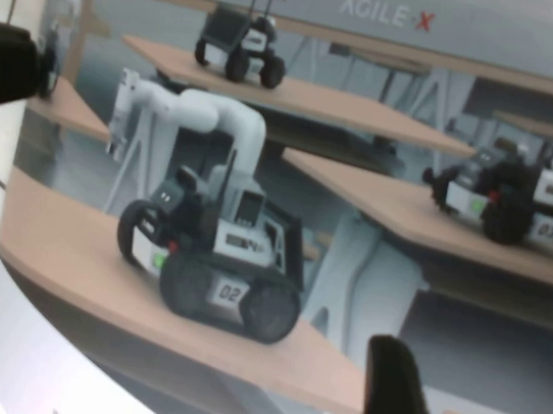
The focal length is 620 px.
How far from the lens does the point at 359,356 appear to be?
135mm

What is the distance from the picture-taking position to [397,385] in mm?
95

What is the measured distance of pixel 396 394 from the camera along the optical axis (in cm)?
9.3

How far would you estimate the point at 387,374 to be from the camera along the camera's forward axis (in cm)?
9.9

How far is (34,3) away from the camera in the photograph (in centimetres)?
23.4

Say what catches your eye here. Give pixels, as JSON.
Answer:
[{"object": "page", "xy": [284, 163]}]
